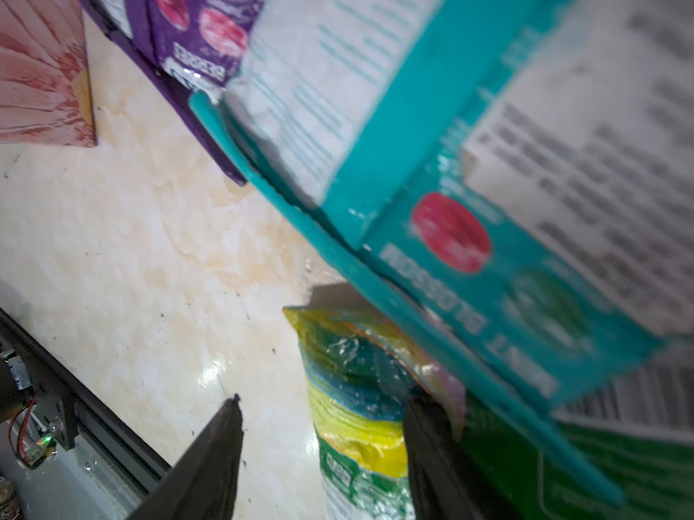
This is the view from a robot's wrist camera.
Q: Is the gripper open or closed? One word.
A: open
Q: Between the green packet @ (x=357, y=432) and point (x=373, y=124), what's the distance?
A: Roughly 3.7 in.
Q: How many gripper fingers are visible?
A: two
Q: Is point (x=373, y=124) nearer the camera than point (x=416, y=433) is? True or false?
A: True.
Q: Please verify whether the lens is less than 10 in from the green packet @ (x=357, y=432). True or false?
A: True.
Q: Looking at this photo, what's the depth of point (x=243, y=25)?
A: Around 3.3 in.
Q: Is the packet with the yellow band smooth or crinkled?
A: crinkled
